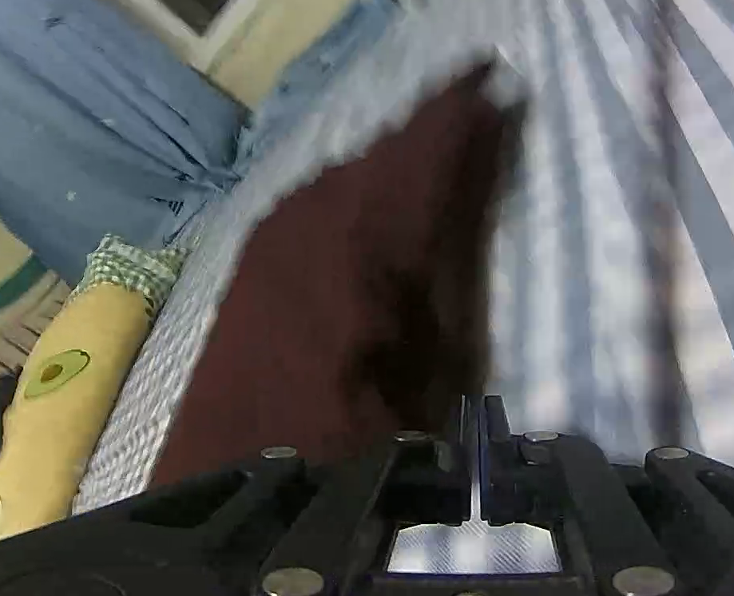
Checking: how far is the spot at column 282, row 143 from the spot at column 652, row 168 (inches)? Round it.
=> The 3D distance between the spot at column 282, row 143 and the spot at column 652, row 168 comes to 41in.
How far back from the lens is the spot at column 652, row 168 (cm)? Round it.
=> Seen from the camera, the spot at column 652, row 168 lies at a depth of 22cm.
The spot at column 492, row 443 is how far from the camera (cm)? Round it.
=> The camera sees the spot at column 492, row 443 at a depth of 10cm.
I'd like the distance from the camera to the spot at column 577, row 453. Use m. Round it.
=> Relative to the camera, the spot at column 577, row 453 sits at a depth of 0.09m.
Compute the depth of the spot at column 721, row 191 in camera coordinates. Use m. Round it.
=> In camera coordinates, the spot at column 721, row 191 has a depth of 0.18m.
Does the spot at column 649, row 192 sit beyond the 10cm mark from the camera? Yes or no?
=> yes
